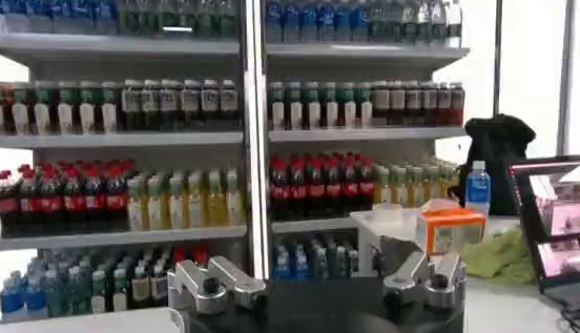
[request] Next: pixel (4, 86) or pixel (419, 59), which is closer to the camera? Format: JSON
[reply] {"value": "pixel (4, 86)"}
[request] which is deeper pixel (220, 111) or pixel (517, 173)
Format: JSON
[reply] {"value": "pixel (220, 111)"}
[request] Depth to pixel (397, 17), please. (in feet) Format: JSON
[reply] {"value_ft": 4.8}
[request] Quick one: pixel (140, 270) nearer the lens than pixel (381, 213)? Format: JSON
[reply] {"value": false}
